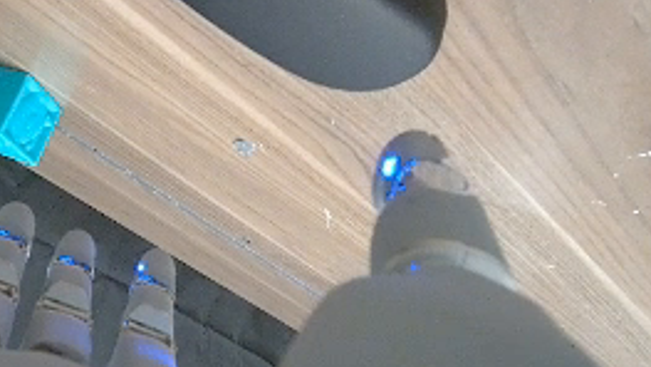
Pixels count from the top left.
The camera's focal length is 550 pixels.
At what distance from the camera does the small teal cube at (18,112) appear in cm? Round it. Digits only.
39

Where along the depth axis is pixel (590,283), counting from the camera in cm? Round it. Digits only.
40

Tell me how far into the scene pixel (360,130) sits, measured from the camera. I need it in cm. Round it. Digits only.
32

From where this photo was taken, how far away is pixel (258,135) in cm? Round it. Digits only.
36

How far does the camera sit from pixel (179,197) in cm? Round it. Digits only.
55

